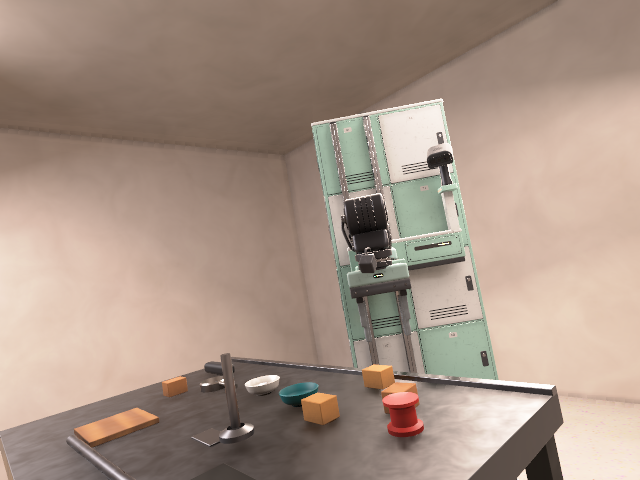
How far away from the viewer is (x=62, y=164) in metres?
3.157

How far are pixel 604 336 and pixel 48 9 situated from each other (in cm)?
357.0

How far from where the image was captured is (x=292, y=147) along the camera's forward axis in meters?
4.491

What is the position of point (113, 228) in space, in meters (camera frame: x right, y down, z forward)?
(-1.741, -0.097, 3.323)

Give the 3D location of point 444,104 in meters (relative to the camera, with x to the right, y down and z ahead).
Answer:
(0.995, -1.083, 3.150)

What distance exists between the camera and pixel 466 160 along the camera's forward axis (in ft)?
9.997

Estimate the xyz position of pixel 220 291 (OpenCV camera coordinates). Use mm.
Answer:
(-975, 505, 3863)

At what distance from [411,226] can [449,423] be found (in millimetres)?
984

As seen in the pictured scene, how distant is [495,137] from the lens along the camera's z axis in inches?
113.11

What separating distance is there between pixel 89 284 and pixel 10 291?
495mm

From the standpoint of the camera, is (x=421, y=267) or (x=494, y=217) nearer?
(x=421, y=267)

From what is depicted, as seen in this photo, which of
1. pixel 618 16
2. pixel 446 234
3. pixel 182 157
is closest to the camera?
pixel 446 234

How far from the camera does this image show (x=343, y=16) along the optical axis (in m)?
2.320

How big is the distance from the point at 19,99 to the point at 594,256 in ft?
12.639

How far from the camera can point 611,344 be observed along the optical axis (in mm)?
2440

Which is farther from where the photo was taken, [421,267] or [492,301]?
[492,301]

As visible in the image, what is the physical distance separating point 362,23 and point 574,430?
8.701 ft

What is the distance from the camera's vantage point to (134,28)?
6.961ft

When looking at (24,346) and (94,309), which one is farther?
(94,309)

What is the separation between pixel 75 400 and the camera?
2941mm

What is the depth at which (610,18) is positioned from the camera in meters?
2.333

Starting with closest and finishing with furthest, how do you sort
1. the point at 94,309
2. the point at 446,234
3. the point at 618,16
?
1. the point at 446,234
2. the point at 618,16
3. the point at 94,309

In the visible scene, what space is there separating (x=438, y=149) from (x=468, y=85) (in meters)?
1.858
